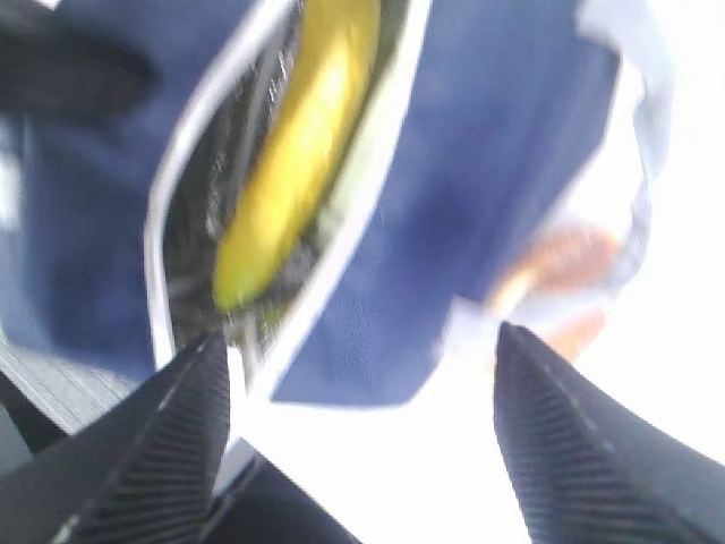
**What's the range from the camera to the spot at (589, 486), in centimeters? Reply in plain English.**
From the viewpoint of this photo, the spot at (589, 486) is 7.6 centimetres away.

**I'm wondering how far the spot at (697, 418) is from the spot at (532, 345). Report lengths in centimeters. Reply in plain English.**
The direct distance between the spot at (532, 345) and the spot at (697, 418) works out to 25.7 centimetres.

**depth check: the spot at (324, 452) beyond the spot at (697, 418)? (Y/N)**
Y

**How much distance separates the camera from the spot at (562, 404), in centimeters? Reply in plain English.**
Along the camera's viewing axis, the spot at (562, 404) is 8.7 centimetres out.

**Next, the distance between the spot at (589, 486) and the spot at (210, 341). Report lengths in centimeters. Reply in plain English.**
The segment joining the spot at (589, 486) and the spot at (210, 341) has a length of 7.1 centimetres.

